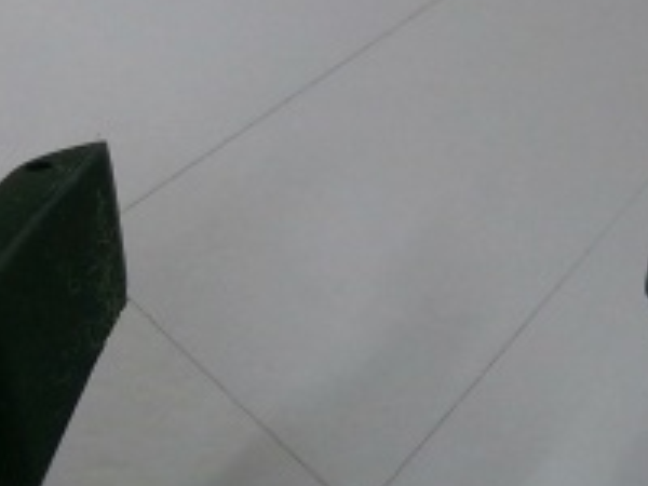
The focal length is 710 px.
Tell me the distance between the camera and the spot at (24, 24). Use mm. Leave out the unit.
219

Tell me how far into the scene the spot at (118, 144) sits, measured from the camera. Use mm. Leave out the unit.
191

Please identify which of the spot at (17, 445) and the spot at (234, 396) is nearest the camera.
spot at (17, 445)

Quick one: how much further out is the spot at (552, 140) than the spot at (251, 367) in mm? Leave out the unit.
47

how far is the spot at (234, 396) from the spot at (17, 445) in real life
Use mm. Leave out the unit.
74

